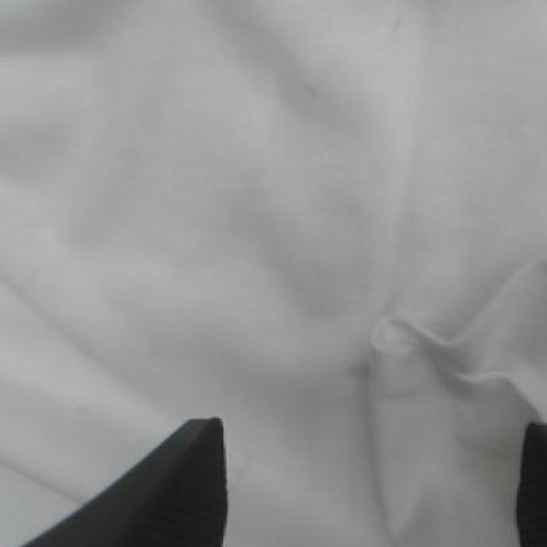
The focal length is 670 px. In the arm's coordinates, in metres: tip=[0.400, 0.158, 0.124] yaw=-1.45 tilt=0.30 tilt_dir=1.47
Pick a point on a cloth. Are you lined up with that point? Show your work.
Cloth: pixel (256, 213)
Going straight down, the gripper lands at: (419, 383)
Error right in the picture ~ -0.040 m
Error up in the picture ~ 0.038 m
Picture right, in the arm's axes = (cos(yaw), sin(yaw)) = (cos(-1.45), sin(-1.45)) = (0.121, -0.993)
Picture up, in the arm's axes = (-sin(yaw), cos(yaw)) = (0.993, 0.121)
Move = error right * picture right + error up * picture up = -0.040 * (0.121, -0.993) + 0.038 * (0.993, 0.121) = (0.033, 0.044) m
New position = tip + move = (0.400, 0.158) + (0.033, 0.044) = (0.433, 0.202) m
Length of the move = sqrt(0.033**2 + 0.044**2) = 0.055 m
Lined up (within 0.02 m)? 0.055 >= 0.02, so no
